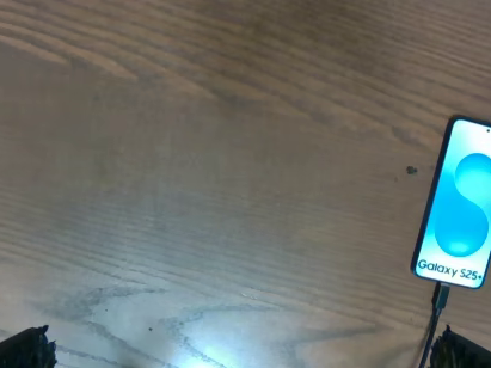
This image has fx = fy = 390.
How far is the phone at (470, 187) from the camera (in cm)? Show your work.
True size ≈ 16.0 cm
Endpoints: (445, 282), (487, 123)
Apparent size = √((487 − 445)² + (282 − 123)²) = 164 px
Distance from the camera = focal length × true size / apparent size = 390 × 16.0 / 164 = 38.0 cm
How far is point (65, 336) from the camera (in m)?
0.361
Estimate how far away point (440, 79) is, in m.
0.372
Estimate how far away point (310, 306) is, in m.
0.380
